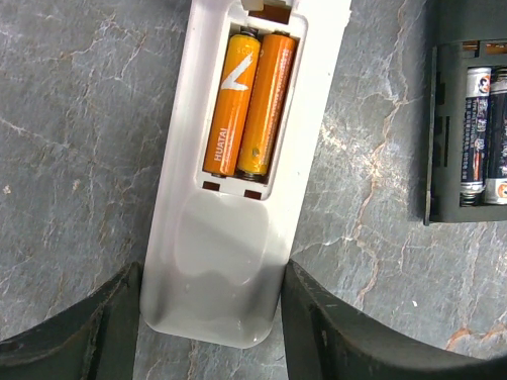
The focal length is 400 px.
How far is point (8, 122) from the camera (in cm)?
14.3
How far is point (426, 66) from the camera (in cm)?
14.0
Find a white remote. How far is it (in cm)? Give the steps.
Location: (222, 242)
Edges: (167, 140), (310, 166)
Apparent size = √((310 − 167)² + (166 − 140)²) = 145 px
True size ≈ 4.7 cm
Distance = focal length × true size ÷ apparent size = 400 × 4.7 ÷ 145 = 13.0 cm
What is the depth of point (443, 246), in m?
0.151
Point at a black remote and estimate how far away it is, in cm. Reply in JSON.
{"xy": [444, 129], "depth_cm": 13.3}
